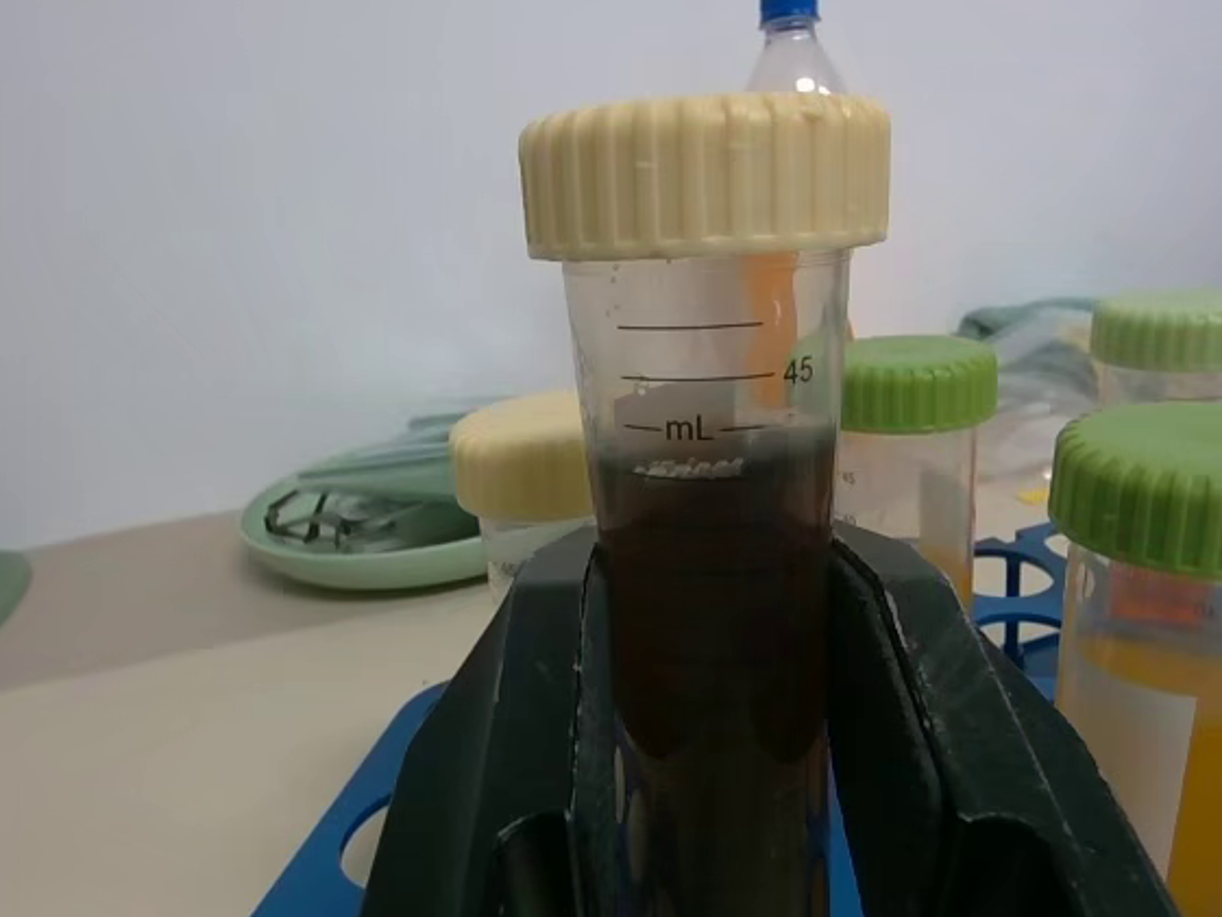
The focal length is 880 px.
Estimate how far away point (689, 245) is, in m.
0.070
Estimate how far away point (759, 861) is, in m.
0.091
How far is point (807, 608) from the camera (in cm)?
8.4
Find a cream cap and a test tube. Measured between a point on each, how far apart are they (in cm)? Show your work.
Cream cap: at (735, 170), depth ~ 6.8 cm
Test tube: at (1190, 506), depth ~ 9.7 cm
Offset in the image plane ~ 6.1 cm
Depth offset = 9.7 - 6.8 = 2.9 cm
Distance = sqrt(offset in the image plane**2 + depth offset**2) = sqrt(6.1**2 + 2.9**2) = 6.8 cm
